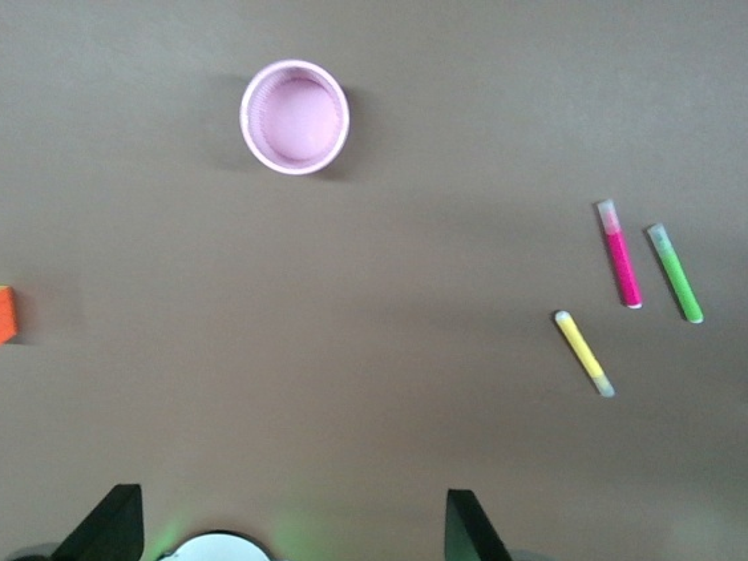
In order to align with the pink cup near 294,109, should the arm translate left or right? Easy: left.
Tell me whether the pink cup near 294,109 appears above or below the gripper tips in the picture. In the picture, the pink cup near 294,109 is above the gripper tips.
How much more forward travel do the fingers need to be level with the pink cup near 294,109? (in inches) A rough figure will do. Something like 14 in.
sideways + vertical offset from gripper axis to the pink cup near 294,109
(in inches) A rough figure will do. Move 1 in to the left and 10 in up.
